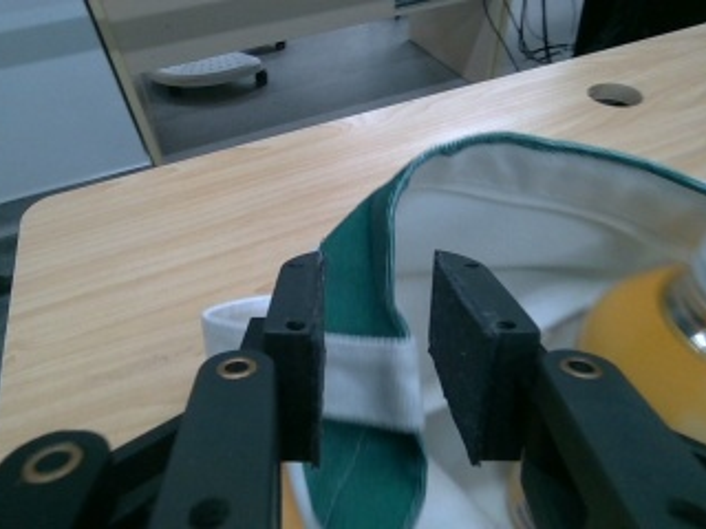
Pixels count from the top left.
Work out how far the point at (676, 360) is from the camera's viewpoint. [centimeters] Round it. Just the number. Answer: 11
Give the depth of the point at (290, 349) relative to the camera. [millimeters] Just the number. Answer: 75
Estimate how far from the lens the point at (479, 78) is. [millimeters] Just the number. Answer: 1739
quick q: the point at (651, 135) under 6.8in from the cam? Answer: No.
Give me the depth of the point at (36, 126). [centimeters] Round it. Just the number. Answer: 119
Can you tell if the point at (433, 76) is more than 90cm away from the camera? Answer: Yes.
